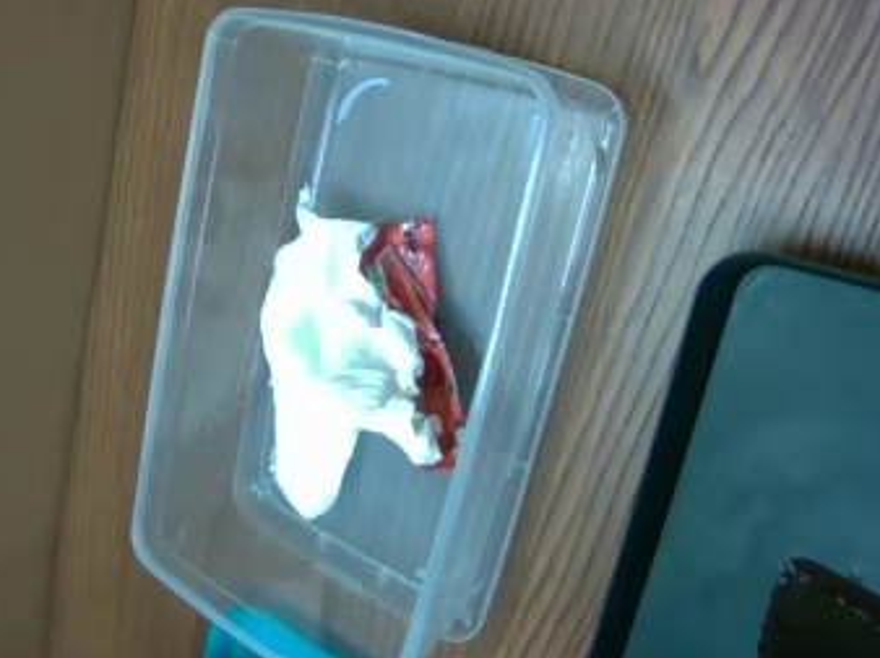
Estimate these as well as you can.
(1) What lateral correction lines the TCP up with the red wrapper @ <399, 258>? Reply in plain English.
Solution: It comes to 2.2 centimetres right.
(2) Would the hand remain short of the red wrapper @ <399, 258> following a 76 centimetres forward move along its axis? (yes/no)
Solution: no
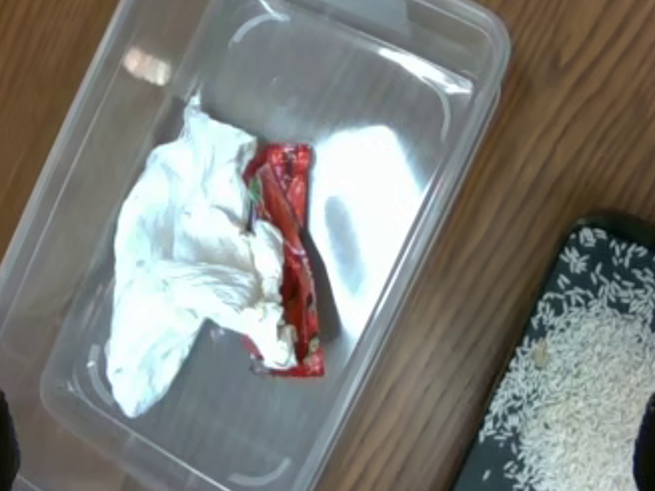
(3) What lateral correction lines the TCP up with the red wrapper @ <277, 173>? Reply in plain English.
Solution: It comes to 2.9 centimetres left.
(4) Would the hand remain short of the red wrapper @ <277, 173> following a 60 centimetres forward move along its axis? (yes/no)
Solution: no
